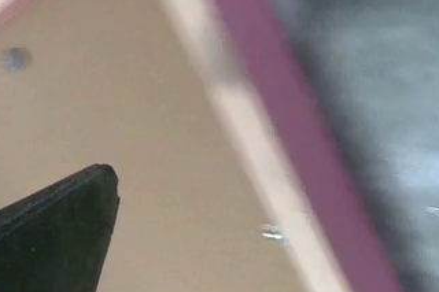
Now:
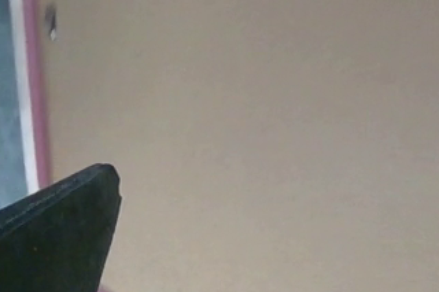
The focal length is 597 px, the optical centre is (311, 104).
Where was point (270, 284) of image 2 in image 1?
out of view
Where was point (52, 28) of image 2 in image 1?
out of view
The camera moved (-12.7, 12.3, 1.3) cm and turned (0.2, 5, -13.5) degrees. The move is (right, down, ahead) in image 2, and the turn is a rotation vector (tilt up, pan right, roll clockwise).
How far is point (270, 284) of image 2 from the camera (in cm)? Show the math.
In image 1: out of view, so can't triangulate
Estimated depth ≈ 32.7 cm
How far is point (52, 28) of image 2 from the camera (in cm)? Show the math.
In image 1: out of view, so can't triangulate
Estimated depth ≈ 37.5 cm
